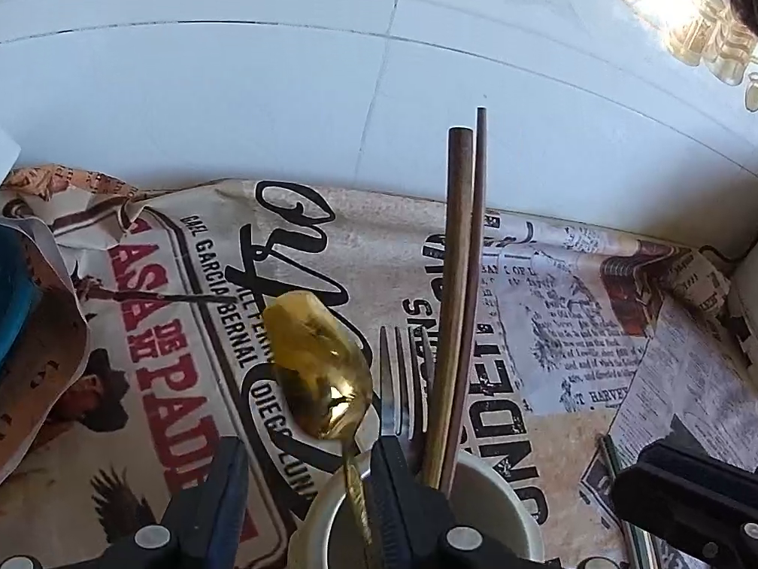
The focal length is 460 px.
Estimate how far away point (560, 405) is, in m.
0.30
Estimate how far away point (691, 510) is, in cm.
8.7
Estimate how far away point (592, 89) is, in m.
0.27
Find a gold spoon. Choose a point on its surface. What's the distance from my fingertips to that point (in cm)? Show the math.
Where the fingertips would meet: pixel (312, 455), depth ≈ 13.1 cm
Gold spoon: pixel (322, 370), depth ≈ 13.2 cm
Forward = object depth - fingertip depth = 13.2 - 13.1 = 0.1 cm
Right of the fingertips ≈ 0.3 cm
Down from the fingertips ≈ -2.4 cm
Total distance = sqrt(forward^2 + right^2 + down^2) = sqrt(0.1^2 + 0.3^2 + (-2.4)^2) = 2.4 cm
